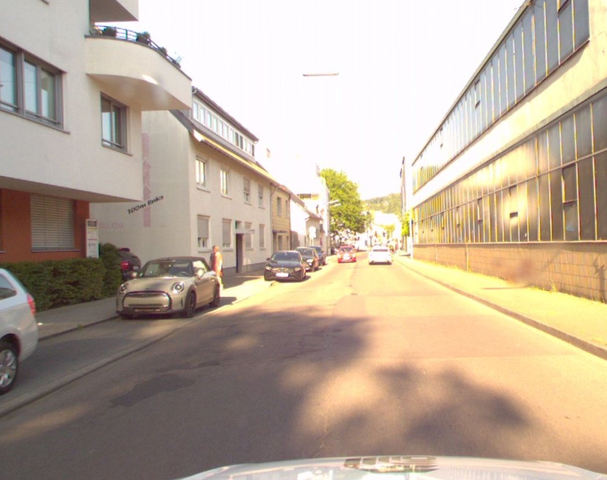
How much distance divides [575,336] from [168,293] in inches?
352

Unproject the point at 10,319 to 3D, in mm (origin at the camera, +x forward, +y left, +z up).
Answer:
(7238, 3375, -928)

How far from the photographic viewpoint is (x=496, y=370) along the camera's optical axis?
6710 mm

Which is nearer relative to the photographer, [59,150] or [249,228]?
[59,150]

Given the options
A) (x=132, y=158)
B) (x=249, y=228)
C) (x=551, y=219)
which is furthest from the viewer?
(x=249, y=228)

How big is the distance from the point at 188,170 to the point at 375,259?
21.1 m

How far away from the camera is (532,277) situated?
1621 centimetres

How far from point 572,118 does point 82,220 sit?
14.8 metres

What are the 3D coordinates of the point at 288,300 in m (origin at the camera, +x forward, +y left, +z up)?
(17.56, 0.36, -1.83)

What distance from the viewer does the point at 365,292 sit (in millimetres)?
18915

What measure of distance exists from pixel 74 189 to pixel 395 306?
29.1ft

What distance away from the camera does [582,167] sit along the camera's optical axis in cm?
1261

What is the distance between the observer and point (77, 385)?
771 cm

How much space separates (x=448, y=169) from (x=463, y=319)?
21.4 metres

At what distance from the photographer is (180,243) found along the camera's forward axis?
24840 millimetres

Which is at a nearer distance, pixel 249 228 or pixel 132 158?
pixel 132 158

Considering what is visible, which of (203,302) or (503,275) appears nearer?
(203,302)

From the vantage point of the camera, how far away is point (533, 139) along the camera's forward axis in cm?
1587

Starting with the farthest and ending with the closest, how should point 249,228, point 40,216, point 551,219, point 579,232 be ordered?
point 249,228 → point 40,216 → point 551,219 → point 579,232

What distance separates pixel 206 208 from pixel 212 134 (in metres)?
4.78

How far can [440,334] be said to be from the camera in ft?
31.2

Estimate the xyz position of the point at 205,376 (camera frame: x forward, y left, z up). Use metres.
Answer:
(7.38, 1.17, -1.70)

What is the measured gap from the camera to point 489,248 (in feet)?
70.5
